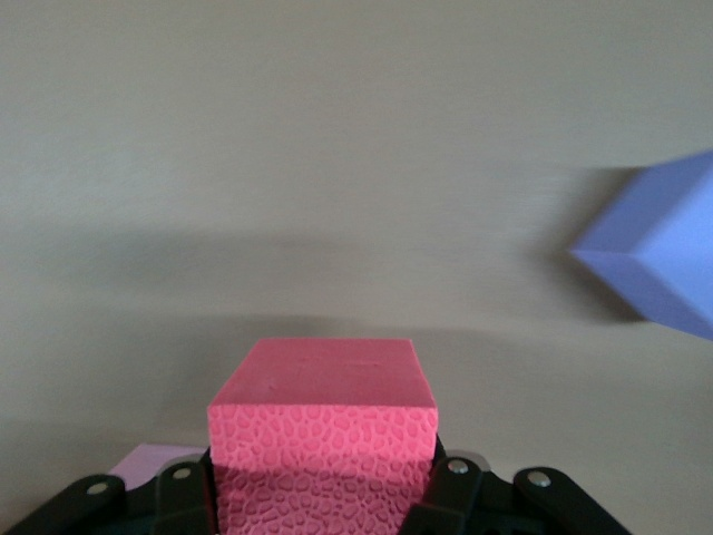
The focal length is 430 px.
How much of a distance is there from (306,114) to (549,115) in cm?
13.0

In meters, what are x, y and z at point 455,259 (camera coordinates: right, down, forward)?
(0.053, -0.006, 0.237)

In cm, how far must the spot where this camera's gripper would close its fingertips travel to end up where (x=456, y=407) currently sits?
10.5

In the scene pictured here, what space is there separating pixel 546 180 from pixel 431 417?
0.546 ft

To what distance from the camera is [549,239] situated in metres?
0.23

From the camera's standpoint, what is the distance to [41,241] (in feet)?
0.82

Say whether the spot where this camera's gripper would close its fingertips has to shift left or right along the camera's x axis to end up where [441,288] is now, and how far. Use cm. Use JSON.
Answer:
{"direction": "right", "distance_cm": 5.6}

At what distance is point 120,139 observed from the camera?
0.793 ft

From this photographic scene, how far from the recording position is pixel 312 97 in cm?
23.5

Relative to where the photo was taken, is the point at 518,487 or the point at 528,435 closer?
the point at 518,487

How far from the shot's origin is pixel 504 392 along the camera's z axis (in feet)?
0.79

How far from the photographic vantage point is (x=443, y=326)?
0.24 meters

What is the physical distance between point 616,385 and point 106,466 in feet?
0.99

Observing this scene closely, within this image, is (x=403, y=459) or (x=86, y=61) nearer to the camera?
(x=403, y=459)

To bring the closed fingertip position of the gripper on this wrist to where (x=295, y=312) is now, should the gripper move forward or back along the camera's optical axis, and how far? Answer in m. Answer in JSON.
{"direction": "forward", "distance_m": 0.080}

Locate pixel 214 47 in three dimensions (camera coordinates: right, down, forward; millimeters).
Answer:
(-80, -122, 235)

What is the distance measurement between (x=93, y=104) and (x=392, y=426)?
245mm

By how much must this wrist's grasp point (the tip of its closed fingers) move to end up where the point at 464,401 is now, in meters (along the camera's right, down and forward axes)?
(0.070, 0.015, 0.079)

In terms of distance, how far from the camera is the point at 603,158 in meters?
0.23

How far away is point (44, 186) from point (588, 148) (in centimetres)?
30.4

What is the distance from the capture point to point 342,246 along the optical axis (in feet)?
0.79

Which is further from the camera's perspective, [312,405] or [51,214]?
[51,214]

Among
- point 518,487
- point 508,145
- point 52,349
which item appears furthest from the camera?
point 52,349

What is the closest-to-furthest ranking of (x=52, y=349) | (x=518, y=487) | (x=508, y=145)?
(x=518, y=487), (x=508, y=145), (x=52, y=349)

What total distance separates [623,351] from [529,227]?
8.6cm

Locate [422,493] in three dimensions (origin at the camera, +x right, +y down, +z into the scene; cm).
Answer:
(1.7, 5.8, 11.2)

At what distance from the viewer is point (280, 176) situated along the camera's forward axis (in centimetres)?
23.9
